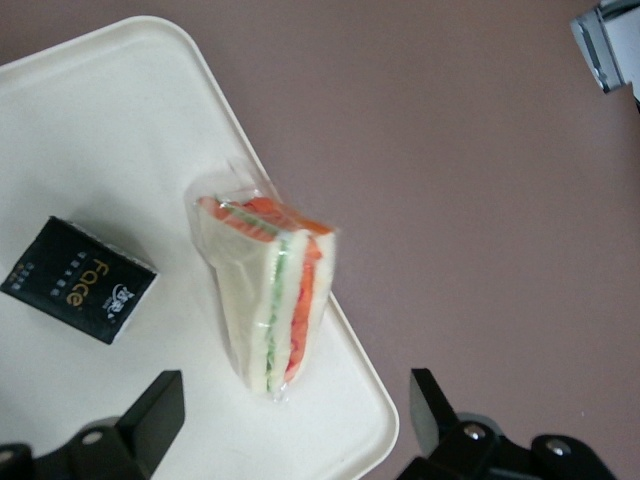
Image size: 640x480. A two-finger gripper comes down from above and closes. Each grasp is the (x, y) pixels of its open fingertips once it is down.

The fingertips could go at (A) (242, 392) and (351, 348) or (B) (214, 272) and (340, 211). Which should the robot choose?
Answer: B

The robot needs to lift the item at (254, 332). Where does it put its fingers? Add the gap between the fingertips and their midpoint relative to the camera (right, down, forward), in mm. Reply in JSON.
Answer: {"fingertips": [[215, 283], [350, 257]], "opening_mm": 81, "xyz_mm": [-23, 17, 227]}

